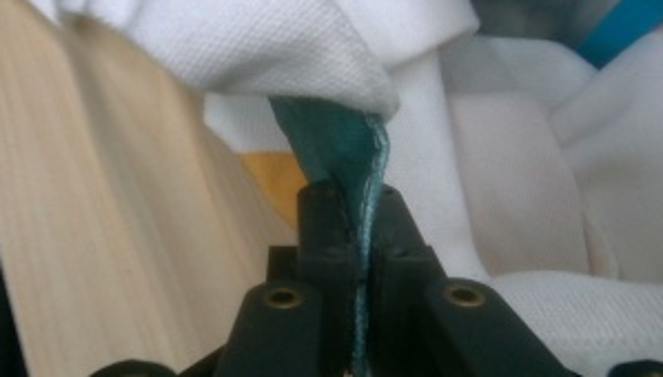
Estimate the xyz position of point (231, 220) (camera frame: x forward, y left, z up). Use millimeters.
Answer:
(154, 32, -10)

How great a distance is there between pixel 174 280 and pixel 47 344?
43 millimetres

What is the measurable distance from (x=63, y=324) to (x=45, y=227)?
3.2 centimetres

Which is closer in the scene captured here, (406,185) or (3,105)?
(406,185)

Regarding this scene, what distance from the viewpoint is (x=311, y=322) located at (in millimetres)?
66

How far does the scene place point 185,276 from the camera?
148 mm

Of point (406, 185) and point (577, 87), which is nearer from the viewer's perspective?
point (406, 185)

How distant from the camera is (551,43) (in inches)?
6.17

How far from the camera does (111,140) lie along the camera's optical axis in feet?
0.519

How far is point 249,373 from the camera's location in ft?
0.184

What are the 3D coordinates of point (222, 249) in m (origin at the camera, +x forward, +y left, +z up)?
(0.151, 0.035, -0.019)

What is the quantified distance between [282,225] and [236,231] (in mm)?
15

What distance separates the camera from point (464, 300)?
7.3cm

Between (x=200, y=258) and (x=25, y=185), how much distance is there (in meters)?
0.065

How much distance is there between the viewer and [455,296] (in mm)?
73

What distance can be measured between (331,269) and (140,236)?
96 millimetres

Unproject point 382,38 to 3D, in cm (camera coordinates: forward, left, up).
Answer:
(11.3, -1.2, 3.5)

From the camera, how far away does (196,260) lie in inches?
5.88

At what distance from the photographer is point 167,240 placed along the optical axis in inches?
5.93

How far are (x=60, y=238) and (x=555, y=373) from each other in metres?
0.146
